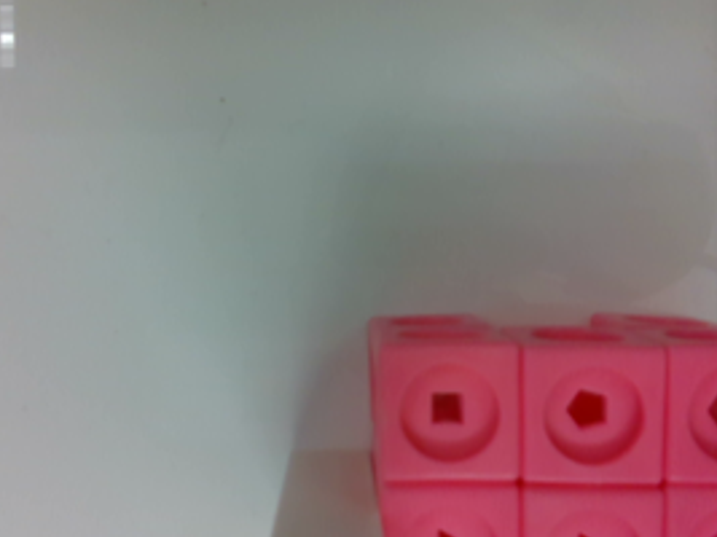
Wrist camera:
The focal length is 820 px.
What depth does the camera see the spot at pixel 57,127 at, in inches? Leave out the unit. Answer: 5.7
Guess how far the spot at pixel 624,183 is from the lens. (in inches) Leave out the unit. Answer: 5.8
What depth does the camera see the spot at pixel 165,318 at, in inches? Leave out the unit. Answer: 5.8
